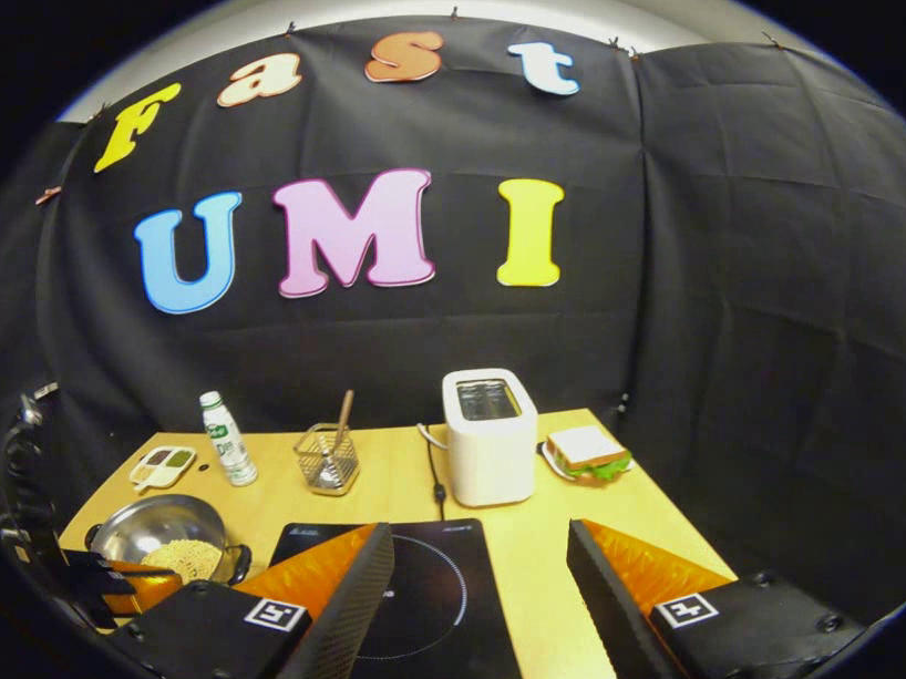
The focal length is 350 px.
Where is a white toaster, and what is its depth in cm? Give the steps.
Position in the image: (490, 410)
Endpoints: (448, 440), (536, 432)
Apparent size = √((536 − 448)² + (440 − 432)²) = 88 px
True size ≈ 11.9 cm
Distance = focal length × true size / apparent size = 350 × 11.9 / 88 = 47.3 cm
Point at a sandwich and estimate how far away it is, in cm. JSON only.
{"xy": [583, 452], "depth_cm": 55.1}
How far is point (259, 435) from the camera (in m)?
0.729
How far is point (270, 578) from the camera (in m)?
0.082
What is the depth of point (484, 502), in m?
0.495
